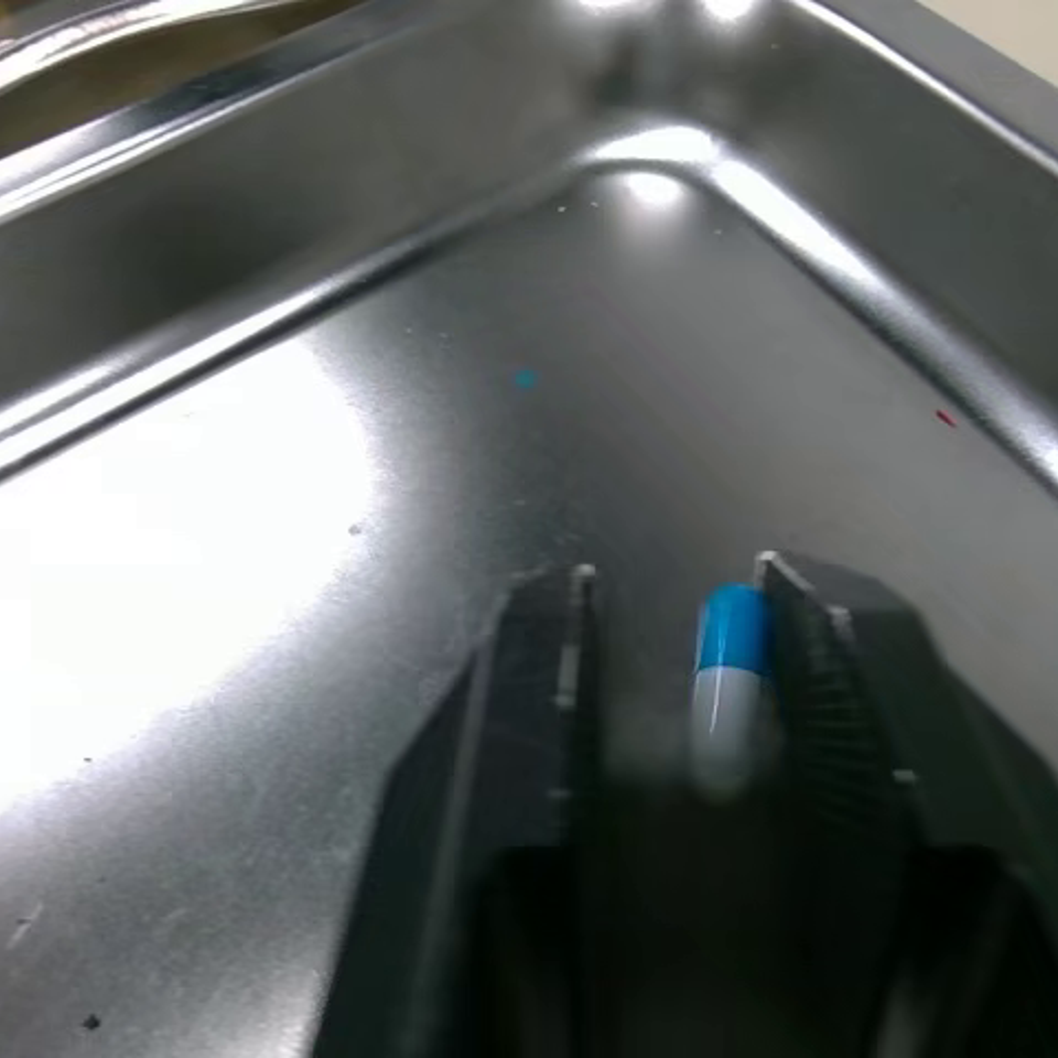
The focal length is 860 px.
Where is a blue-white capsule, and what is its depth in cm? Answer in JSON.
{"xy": [730, 673], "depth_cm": 9.7}
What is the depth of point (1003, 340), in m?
0.112
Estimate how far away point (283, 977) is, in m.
0.087
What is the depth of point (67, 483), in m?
0.119
